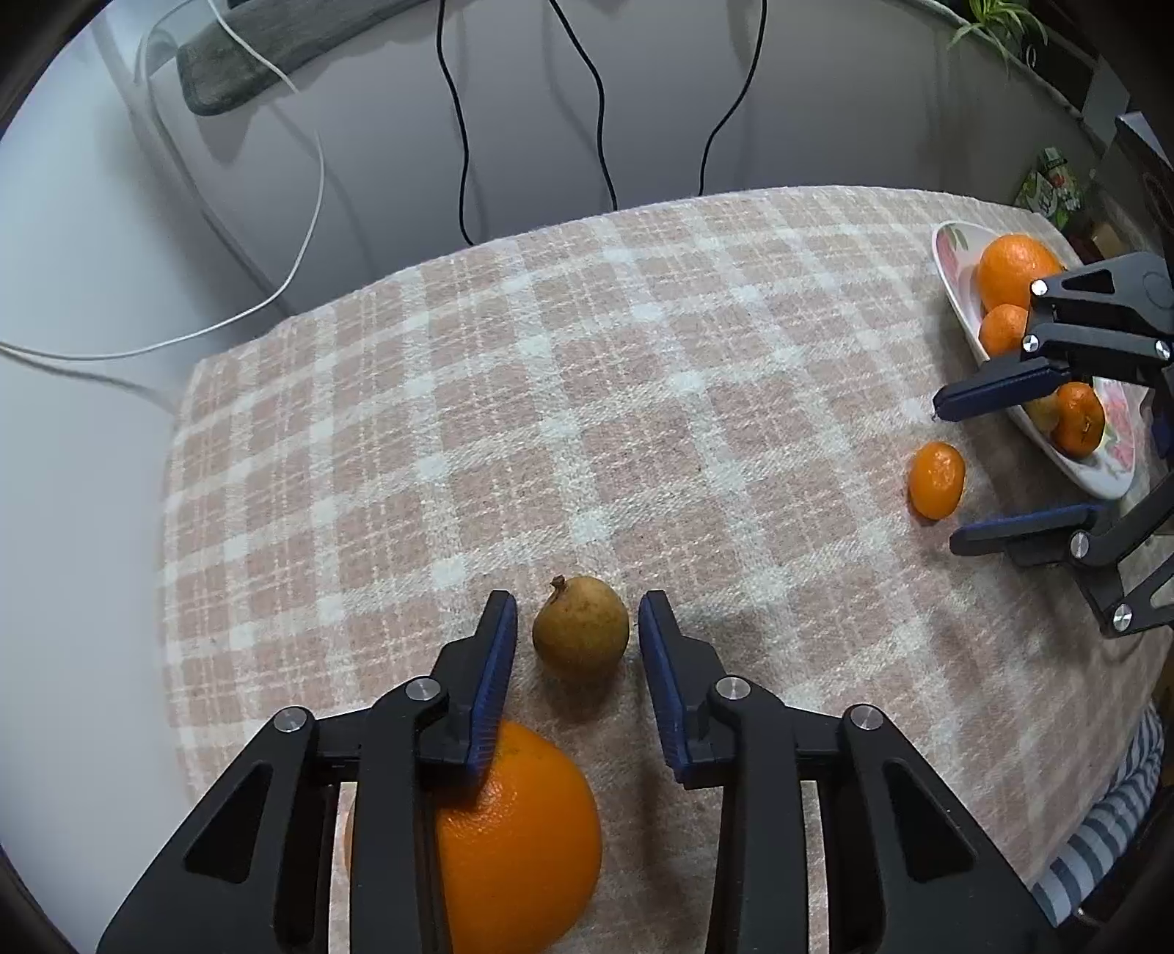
Input: To grasp the brownish pear at (580, 629), what opening width is needed?
[A] 0.026 m
[B] 0.054 m
[C] 0.012 m
[D] 0.006 m
Output: [A]
Input: How far is the big orange at (513, 829) from the brownish pear at (580, 629)?
[A] 0.094 m
[B] 0.055 m
Output: [B]
